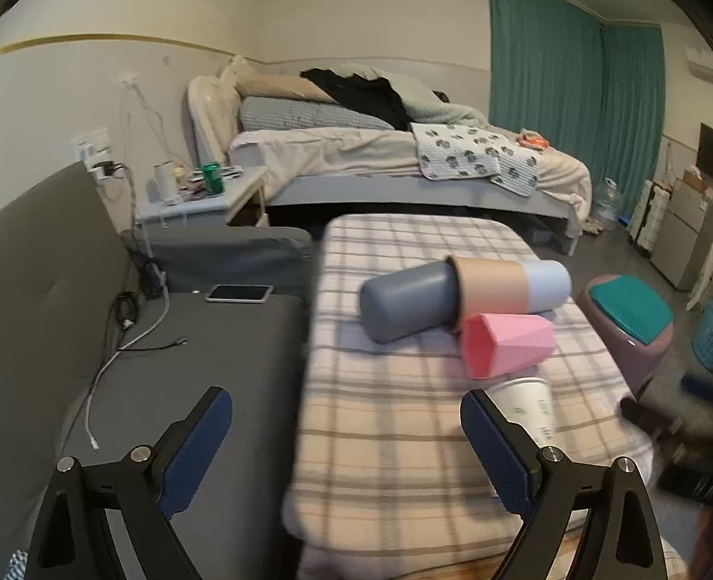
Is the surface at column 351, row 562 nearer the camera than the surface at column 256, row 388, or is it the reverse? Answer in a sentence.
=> The surface at column 351, row 562 and the surface at column 256, row 388 differ in depth, and the closer of them is the surface at column 351, row 562.
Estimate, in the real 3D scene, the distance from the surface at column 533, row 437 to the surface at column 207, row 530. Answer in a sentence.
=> The direct distance between the surface at column 533, row 437 and the surface at column 207, row 530 works out to 425 millimetres.
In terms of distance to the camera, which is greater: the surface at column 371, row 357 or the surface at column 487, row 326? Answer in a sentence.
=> Looking at the surface at column 371, row 357 and the surface at column 487, row 326, the one further back is the surface at column 371, row 357.
